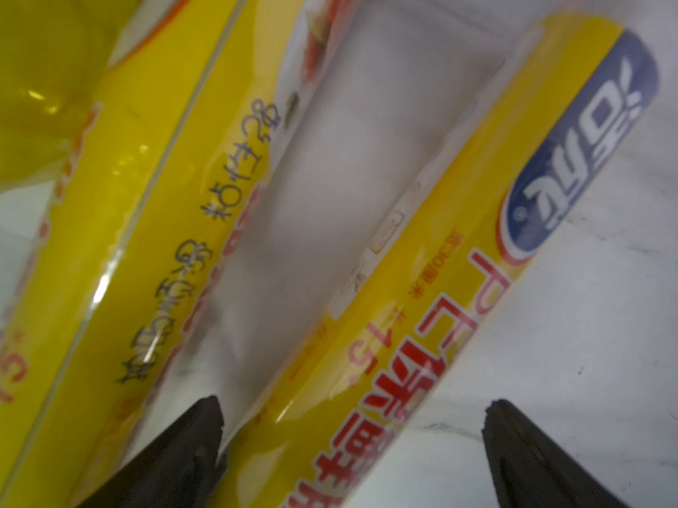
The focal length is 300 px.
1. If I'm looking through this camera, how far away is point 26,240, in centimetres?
about 9.8 cm
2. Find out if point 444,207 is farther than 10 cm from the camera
no
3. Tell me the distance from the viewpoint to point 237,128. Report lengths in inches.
about 2.5 in
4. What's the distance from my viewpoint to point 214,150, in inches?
about 2.5 in
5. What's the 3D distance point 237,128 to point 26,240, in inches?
about 3.3 in
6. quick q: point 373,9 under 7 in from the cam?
yes
